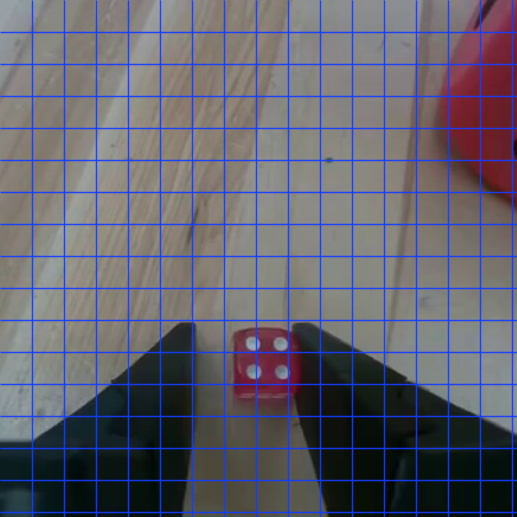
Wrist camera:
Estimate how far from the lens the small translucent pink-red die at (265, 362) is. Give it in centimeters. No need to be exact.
The camera is 10 cm from the small translucent pink-red die at (265, 362).
